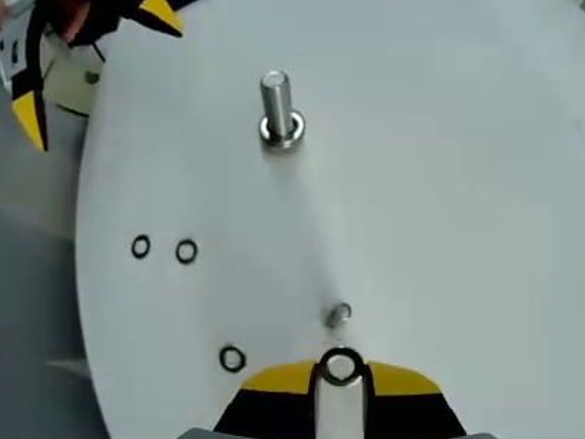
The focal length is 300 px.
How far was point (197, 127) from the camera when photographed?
9.93 inches

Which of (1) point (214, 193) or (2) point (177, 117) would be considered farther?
(2) point (177, 117)

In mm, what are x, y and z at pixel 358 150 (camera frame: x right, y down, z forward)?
(52, -55, 232)

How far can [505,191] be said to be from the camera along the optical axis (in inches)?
8.30

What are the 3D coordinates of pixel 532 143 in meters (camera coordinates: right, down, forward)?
(0.239, -0.082, 0.228)

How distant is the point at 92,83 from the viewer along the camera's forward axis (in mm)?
298

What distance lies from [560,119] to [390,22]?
0.789 ft

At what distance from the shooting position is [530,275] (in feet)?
0.600

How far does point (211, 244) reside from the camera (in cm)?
21.2

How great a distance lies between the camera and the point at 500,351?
166 millimetres

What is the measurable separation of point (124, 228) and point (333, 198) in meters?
0.169

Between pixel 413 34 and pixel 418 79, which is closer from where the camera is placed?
pixel 418 79

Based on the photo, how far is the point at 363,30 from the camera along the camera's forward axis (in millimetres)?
294

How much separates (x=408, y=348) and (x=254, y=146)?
190 millimetres

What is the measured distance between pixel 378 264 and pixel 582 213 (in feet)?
0.756

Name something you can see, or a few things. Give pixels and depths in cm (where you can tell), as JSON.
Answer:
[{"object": "washer", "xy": [344, 367]}, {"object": "small bolt", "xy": [338, 312], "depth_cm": 18.7}]

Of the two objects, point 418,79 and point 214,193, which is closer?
point 214,193

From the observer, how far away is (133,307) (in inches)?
7.83
